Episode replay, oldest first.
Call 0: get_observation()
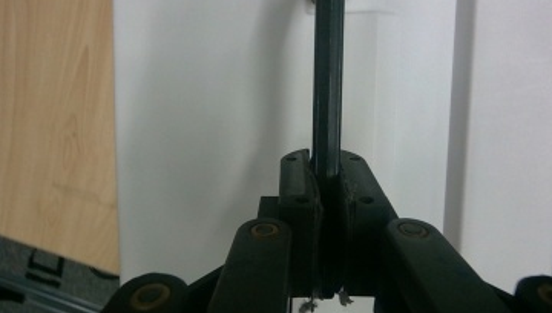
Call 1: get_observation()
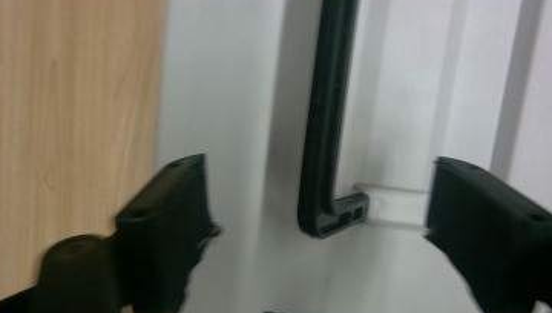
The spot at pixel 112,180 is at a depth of 29.6 cm.
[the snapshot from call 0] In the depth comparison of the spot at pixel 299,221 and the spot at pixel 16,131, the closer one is the spot at pixel 299,221.
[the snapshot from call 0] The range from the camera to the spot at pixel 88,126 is 36.7 cm.
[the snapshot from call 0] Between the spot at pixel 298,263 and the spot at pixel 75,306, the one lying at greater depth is the spot at pixel 75,306.
